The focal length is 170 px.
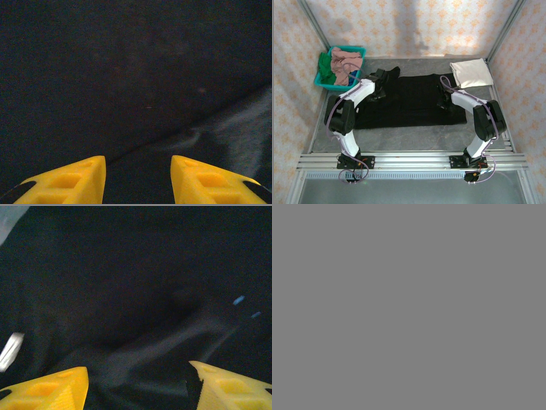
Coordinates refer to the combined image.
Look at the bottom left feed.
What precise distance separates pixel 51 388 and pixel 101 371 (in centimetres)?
10.1

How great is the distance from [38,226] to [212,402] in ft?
0.637

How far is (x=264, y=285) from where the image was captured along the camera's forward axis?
0.459ft

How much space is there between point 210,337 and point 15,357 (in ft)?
0.654

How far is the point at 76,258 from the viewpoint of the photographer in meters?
0.159

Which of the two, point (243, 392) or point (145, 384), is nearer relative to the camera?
point (243, 392)

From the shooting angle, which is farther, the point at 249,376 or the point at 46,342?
the point at 46,342

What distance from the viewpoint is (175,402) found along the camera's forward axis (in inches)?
6.29

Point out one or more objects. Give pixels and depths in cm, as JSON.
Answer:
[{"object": "black shirt", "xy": [127, 278], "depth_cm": 15.4}]

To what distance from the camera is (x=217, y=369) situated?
3.14 inches

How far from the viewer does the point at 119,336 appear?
0.526 feet

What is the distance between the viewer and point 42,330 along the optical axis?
0.171m

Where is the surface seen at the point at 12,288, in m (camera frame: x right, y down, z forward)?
(-0.124, -0.020, 0.170)

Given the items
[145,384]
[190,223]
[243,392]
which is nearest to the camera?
[243,392]

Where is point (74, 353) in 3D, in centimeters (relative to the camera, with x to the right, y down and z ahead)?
(-6.0, 4.5, 16.8)

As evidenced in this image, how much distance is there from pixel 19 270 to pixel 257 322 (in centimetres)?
23.0

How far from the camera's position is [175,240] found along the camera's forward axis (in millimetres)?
145

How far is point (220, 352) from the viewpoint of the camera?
15.1cm
